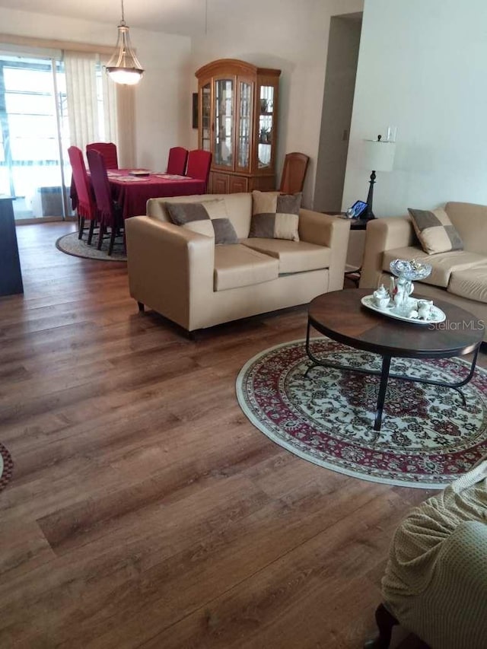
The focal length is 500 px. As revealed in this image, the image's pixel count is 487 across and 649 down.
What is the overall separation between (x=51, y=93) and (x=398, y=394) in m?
6.27

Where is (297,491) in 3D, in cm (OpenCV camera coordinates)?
(21, 67, 201)

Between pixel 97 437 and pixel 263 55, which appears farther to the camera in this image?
pixel 263 55

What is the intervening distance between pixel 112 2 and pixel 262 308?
4438 millimetres

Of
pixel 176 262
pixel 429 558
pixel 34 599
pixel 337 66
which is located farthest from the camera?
pixel 337 66

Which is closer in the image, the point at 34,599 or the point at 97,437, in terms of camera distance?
the point at 34,599

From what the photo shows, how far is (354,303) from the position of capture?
2814 mm

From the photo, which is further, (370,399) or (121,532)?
(370,399)

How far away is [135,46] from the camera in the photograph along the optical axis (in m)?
7.12

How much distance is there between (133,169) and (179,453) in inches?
219

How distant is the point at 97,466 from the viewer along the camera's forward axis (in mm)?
2094

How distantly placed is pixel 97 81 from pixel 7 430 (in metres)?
6.03

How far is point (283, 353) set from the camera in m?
3.20

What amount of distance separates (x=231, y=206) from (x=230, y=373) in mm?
1657

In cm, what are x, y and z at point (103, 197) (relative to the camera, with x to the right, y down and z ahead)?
(-144, -130, 514)

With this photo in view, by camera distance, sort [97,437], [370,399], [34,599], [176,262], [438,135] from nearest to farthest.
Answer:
[34,599]
[97,437]
[370,399]
[176,262]
[438,135]

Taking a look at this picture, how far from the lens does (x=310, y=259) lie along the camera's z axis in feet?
12.4

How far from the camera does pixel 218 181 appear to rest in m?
6.96

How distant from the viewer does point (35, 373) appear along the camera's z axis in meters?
2.84

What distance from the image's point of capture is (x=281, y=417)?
98.7 inches

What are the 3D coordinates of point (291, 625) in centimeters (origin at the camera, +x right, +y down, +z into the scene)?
(14, 88, 146)

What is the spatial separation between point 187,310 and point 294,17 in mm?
4295

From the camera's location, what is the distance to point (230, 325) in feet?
11.9
